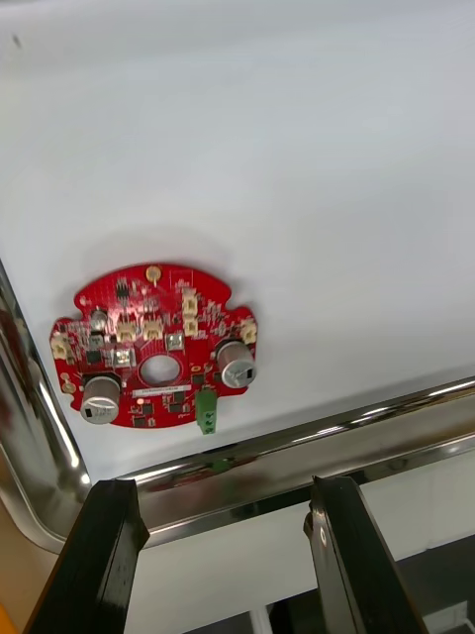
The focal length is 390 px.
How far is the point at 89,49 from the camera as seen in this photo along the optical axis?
0.470 feet

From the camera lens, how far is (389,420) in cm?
21.5

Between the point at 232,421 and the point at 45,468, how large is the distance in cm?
9.4

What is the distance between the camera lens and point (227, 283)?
182mm

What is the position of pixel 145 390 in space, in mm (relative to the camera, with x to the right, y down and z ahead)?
(-40, 40, 187)

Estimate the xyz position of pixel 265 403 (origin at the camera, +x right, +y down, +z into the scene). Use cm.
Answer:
(2.0, 5.2, 21.0)

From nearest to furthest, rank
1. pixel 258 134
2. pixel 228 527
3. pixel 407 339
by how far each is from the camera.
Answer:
1. pixel 258 134
2. pixel 407 339
3. pixel 228 527

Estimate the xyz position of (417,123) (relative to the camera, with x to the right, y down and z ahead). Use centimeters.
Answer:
(8.6, -8.4, 17.5)

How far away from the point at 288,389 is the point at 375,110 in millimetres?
141

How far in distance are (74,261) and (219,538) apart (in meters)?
0.189

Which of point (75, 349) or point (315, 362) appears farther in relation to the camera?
point (315, 362)

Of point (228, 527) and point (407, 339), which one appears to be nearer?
point (407, 339)

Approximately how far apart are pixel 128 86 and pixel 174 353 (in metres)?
0.111

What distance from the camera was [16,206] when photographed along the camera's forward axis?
0.155 m

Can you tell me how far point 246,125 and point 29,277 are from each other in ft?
0.369

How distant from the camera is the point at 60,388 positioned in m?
0.178

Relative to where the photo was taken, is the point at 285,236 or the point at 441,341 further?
the point at 441,341

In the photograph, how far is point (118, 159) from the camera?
15.7cm

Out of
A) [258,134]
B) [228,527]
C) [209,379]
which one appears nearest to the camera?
[258,134]

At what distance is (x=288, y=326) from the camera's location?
0.196 metres

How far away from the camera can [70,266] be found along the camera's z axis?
167mm

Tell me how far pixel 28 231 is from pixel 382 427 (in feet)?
0.658

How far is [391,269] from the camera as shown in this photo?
197 mm
